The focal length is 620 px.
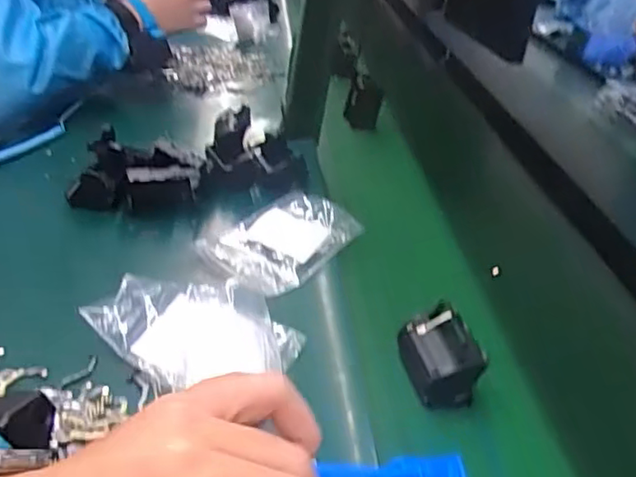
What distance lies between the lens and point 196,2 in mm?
895

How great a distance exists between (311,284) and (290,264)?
1.16 inches

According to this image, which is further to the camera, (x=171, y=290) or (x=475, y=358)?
(x=171, y=290)

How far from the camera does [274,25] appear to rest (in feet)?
3.945

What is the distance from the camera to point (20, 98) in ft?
2.361

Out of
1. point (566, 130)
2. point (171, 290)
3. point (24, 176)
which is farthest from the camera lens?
point (566, 130)

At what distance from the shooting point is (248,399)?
0.792ft

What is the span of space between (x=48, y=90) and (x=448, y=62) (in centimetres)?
87.9

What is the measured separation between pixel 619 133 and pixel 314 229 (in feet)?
2.261

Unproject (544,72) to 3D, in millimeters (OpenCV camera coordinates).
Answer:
(505, -371, 1424)

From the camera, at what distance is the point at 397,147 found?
0.841m

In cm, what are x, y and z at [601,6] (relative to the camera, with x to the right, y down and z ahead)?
(99.6, -81.8, 225.9)

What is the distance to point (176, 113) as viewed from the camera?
88.1 cm

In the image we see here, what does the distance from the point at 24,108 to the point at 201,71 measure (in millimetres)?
299

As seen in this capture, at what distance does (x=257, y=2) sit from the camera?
3.775ft

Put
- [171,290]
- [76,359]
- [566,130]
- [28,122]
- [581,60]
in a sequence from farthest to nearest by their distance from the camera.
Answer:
[581,60] > [566,130] > [28,122] > [171,290] > [76,359]

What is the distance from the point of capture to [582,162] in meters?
1.097

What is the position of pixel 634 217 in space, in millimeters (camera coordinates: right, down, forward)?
(528, -35, 1073)

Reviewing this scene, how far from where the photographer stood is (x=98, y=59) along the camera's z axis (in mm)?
784

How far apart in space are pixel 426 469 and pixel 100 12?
2.320 ft

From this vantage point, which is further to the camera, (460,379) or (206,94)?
(206,94)

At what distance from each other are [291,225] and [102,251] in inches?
6.94

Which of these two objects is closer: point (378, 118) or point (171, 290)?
point (171, 290)
